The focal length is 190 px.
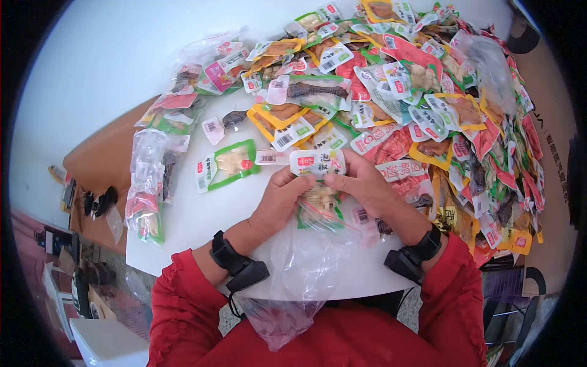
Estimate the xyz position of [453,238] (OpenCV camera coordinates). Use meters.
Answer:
(0.248, 0.086, 0.209)

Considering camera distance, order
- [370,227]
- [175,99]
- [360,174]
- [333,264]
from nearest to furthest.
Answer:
[333,264]
[360,174]
[370,227]
[175,99]

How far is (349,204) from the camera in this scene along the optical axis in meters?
0.309

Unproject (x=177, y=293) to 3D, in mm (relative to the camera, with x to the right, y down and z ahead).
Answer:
(-177, 163, 202)

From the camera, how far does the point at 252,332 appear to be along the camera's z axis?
21.5 cm

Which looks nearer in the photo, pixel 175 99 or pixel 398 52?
pixel 398 52

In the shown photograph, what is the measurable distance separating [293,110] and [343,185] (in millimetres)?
185

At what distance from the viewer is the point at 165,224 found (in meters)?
0.321

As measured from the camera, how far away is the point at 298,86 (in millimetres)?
331

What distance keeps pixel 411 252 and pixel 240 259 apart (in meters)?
0.258

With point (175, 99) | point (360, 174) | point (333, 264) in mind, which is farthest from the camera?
point (175, 99)

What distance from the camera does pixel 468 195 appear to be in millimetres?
248

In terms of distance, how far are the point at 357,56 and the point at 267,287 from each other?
49.7 centimetres

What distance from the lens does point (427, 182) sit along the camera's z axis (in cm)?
28.1

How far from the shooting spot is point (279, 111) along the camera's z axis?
33.3cm

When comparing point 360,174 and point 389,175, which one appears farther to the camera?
point 389,175

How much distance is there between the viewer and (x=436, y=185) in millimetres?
282

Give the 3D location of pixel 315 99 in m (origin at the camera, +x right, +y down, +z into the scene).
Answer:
(0.038, -0.169, 0.349)

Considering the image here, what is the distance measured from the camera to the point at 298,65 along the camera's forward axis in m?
0.340

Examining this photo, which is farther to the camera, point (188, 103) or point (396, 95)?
point (188, 103)

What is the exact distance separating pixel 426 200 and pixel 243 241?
308 millimetres

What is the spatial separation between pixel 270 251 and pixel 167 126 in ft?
1.213

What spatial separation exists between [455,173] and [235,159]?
422 mm
